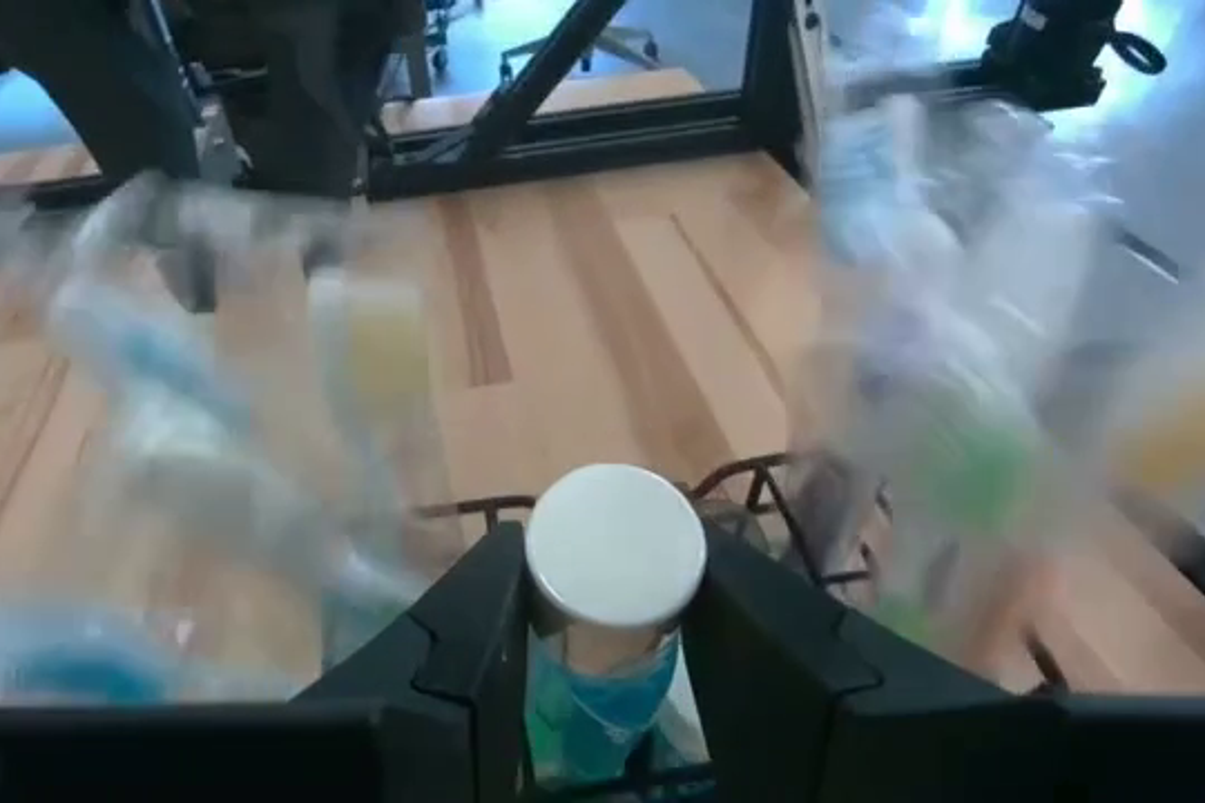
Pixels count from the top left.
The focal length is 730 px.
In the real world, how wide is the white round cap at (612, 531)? Maybe 2.2 centimetres.
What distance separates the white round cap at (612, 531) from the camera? Somewhere near 9.1 centimetres.
